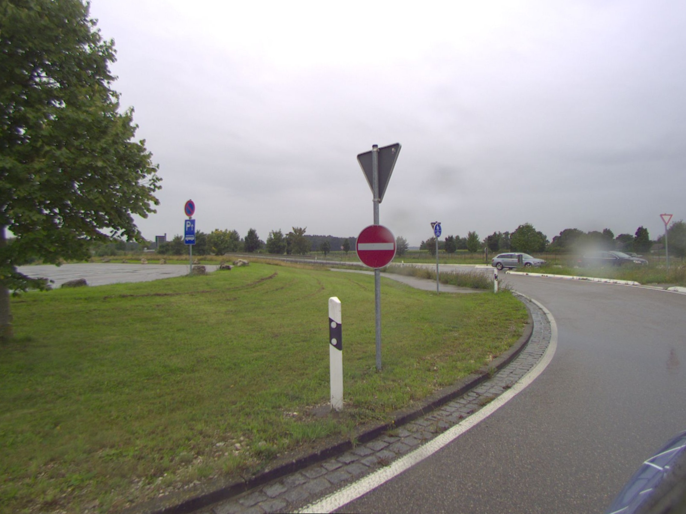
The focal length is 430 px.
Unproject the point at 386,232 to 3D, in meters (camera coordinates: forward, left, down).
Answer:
(5.86, -0.59, -0.33)

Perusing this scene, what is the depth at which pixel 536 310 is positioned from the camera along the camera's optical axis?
1302 centimetres

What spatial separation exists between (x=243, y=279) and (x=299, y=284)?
2.33 m

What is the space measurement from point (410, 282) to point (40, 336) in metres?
19.3

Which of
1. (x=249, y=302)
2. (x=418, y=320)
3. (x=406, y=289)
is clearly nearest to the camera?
(x=418, y=320)

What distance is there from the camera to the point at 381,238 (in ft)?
19.4

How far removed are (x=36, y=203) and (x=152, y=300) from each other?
16.5ft

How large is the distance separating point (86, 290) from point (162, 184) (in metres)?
5.09

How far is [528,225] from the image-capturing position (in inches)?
2076

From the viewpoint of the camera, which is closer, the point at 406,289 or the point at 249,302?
the point at 249,302

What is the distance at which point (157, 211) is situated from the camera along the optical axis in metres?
6.71

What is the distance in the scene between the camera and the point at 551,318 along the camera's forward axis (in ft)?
37.6

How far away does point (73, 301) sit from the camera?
898 cm

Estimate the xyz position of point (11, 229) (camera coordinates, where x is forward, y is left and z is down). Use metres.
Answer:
(5.06, 4.14, -0.33)

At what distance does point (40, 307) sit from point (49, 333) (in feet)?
6.62

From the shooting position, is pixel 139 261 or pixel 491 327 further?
pixel 139 261

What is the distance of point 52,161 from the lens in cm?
504

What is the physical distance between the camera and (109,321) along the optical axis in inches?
312

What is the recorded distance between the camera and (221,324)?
8.53 metres

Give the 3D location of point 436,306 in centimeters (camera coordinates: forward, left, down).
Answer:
(1312, -281, 146)

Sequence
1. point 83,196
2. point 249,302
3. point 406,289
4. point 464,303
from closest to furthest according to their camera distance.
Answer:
point 83,196 < point 249,302 < point 464,303 < point 406,289

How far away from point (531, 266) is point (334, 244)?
105ft

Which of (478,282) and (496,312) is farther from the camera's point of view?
(478,282)
